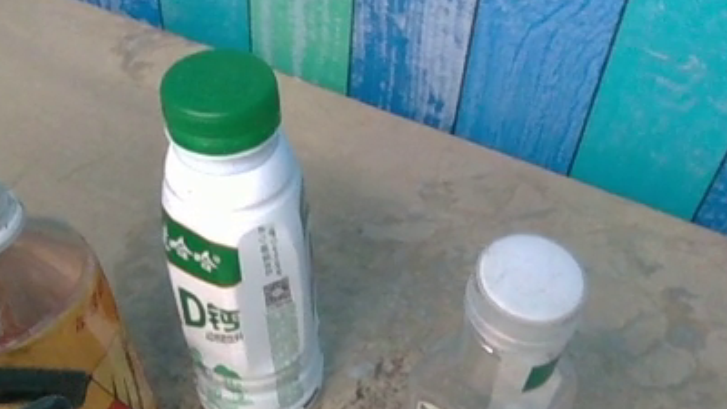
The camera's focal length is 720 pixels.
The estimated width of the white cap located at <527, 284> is 38 millimetres.
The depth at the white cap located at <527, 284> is 240 millimetres.
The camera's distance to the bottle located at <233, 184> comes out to 251 millimetres.
